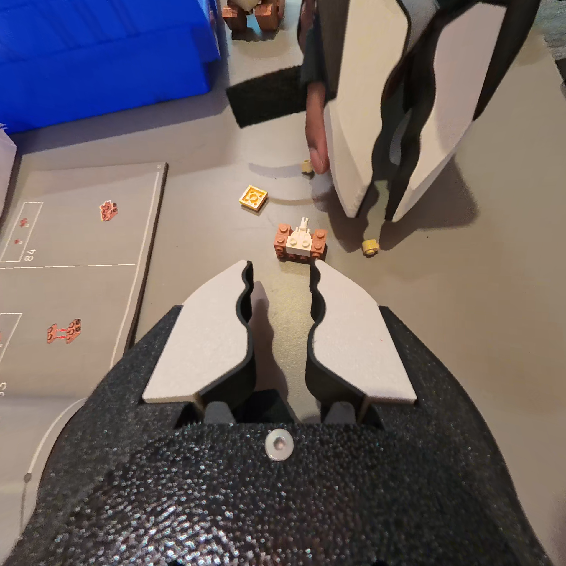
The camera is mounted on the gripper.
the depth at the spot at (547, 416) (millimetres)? Roughly 122 mm.
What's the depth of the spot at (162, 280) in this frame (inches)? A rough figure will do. Roughly 7 in.
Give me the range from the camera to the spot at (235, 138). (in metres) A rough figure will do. Roughly 0.21 m.
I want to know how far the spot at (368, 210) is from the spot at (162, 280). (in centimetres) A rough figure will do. Roughly 16 cm.
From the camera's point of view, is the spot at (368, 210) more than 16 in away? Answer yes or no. No.
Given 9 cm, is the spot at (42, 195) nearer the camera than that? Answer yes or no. No.
